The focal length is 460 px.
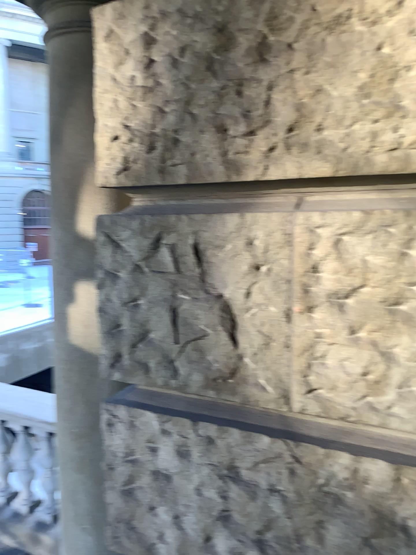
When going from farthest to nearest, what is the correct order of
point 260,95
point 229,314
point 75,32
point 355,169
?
point 75,32 > point 229,314 > point 260,95 > point 355,169

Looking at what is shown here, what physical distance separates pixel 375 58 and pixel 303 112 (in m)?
0.16

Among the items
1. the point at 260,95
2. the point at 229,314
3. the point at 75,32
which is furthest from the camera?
the point at 75,32

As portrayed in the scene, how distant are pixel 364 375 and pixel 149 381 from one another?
0.54 metres

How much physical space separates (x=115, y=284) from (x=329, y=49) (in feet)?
2.39

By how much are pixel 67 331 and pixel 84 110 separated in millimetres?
835

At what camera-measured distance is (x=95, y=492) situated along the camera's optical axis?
184 cm

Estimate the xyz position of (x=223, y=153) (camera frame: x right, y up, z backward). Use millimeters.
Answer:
(36, 265, -1036)

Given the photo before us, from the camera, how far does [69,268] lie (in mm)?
1767

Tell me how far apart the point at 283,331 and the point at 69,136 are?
1170 mm

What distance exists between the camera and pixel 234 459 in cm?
111

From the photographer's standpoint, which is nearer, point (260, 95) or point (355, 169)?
point (355, 169)

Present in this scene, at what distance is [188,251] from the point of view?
1.10m

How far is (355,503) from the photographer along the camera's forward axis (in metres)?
0.99

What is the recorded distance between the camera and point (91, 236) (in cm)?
169

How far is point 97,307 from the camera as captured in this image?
1.23m

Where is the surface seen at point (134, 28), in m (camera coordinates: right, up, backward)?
(-0.17, 0.58, -1.10)

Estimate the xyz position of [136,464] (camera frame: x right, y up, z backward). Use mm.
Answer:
(-190, -517, -1234)

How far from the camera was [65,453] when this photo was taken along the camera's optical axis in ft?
6.05

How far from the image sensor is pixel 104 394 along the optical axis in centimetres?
176

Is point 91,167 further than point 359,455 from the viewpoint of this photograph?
Yes

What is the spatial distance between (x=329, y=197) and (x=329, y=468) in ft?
1.93
